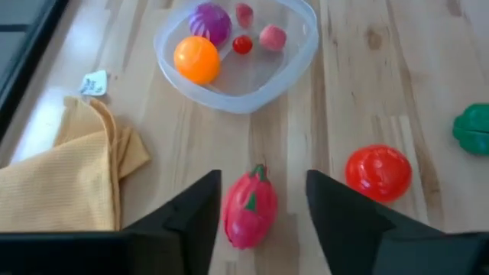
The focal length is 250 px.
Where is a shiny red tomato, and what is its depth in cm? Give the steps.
Position in the image: (241, 43)
Endpoints: (232, 44), (252, 44)
Apparent size = 252 - 232 = 20 px
Physical size ~ 2.4 cm
Distance from the camera = focal length * physical size / apparent size = 250 * 2.4 / 20 = 30.0 cm
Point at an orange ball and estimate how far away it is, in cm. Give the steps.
Position in the image: (195, 56)
Endpoints: (180, 42), (215, 77)
Apparent size = sqrt((215 - 180)**2 + (77 - 42)**2) = 49 px
Physical size ~ 5.5 cm
Distance from the camera = focal length * physical size / apparent size = 250 * 5.5 / 49 = 28.1 cm
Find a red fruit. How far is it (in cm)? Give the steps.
Position in the image: (250, 202)
Endpoints: (230, 241), (267, 179)
Apparent size = sqrt((267 - 230)**2 + (241 - 179)**2) = 72 px
Physical size ~ 6.0 cm
Distance from the camera = focal length * physical size / apparent size = 250 * 6.0 / 72 = 20.8 cm
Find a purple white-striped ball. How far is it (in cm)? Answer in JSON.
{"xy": [209, 22], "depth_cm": 28.9}
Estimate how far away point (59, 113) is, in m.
0.309
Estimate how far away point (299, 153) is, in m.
0.258
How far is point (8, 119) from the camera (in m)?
0.307
